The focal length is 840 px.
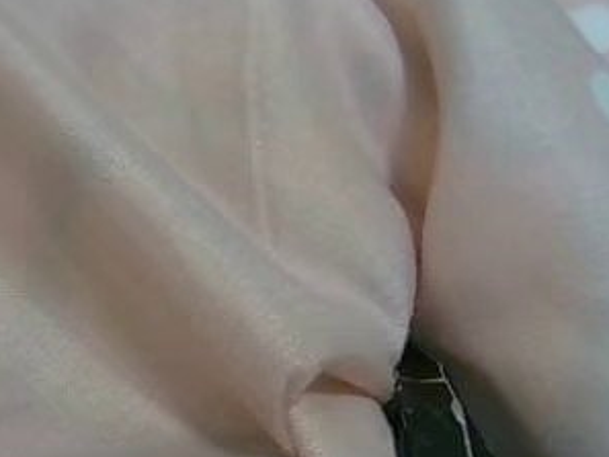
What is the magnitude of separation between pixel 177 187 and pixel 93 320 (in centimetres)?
1.7

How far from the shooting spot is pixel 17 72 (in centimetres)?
9.4

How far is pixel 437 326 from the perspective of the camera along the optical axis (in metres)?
0.094

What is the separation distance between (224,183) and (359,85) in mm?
21

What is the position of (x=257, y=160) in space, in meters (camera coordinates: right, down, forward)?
(-0.005, -0.007, 0.093)

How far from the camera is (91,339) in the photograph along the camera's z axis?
89mm

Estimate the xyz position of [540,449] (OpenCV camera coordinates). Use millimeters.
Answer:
(24, 23, 85)

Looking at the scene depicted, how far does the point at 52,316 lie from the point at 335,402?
0.110 feet

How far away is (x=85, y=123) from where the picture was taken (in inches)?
3.61

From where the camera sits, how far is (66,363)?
89 mm

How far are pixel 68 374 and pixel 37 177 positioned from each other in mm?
22

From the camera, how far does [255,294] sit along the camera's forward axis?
0.269 ft

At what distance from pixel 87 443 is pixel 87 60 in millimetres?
44

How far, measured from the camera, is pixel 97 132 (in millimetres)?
91

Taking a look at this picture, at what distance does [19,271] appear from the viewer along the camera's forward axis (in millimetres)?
92

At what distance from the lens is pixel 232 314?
8.1cm

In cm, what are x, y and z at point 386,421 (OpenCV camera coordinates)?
(0.8, 1.9, 8.1)

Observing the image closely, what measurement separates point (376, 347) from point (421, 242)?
0.016m
